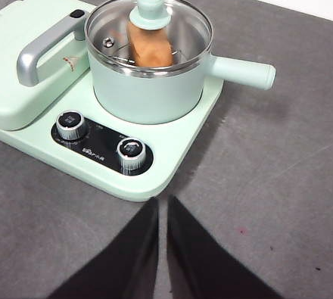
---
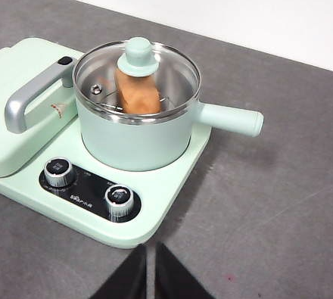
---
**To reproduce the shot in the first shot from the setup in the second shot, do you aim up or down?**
down

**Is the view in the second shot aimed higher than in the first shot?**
yes

